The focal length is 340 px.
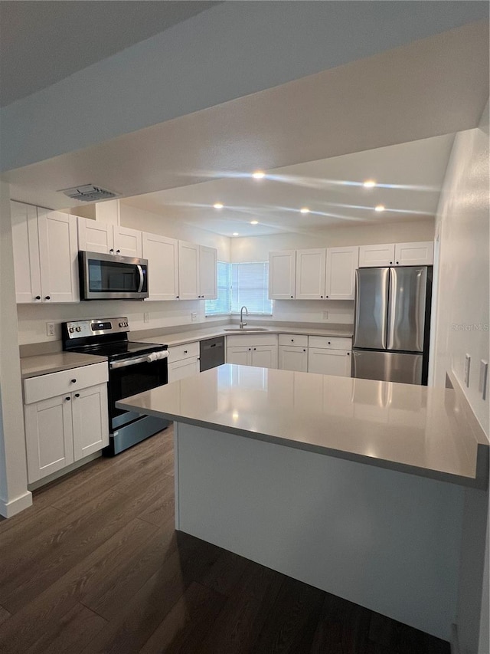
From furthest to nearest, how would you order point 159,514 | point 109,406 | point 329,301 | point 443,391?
point 329,301
point 109,406
point 159,514
point 443,391

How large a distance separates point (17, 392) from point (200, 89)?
211 cm

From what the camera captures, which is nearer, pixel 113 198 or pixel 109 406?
pixel 113 198

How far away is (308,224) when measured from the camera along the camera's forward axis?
4.87 metres

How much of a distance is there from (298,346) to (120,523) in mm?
3398

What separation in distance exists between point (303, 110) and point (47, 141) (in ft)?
4.42

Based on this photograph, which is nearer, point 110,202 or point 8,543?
point 8,543

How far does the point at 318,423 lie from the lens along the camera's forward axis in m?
1.34

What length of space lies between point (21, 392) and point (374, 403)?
2.21m

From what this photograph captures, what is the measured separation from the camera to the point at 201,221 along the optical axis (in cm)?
474

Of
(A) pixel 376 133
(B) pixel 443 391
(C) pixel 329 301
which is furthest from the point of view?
(C) pixel 329 301

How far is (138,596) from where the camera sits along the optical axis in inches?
64.2

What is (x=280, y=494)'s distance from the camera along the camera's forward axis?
1729 millimetres

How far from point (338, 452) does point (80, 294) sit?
2.60 meters

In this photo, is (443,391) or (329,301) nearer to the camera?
(443,391)

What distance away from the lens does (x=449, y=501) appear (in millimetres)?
1368

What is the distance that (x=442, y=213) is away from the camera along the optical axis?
2.87m

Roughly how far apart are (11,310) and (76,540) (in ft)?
4.83

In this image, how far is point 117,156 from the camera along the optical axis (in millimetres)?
1729

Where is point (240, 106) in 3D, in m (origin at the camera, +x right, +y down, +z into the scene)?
(-0.02, -0.83, 1.28)

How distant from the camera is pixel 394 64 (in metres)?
1.04

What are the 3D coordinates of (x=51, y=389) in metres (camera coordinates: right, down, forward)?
(-1.39, 0.45, 2.44)

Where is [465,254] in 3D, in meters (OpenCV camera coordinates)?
(1.00, -0.33, 1.54)
